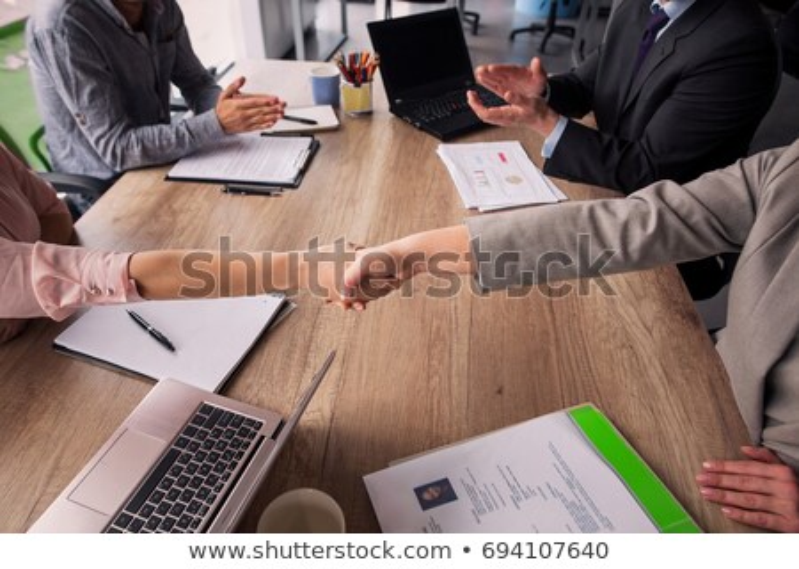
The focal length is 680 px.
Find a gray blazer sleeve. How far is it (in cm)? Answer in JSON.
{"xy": [618, 232], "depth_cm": 79.1}
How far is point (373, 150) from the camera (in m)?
1.19
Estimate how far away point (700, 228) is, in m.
0.80
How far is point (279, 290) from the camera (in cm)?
81.1
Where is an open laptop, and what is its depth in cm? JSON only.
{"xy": [178, 466], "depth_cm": 61.3}
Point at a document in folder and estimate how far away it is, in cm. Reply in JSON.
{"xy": [531, 482], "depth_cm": 64.2}
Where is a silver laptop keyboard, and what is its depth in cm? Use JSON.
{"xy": [190, 475], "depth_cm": 60.9}
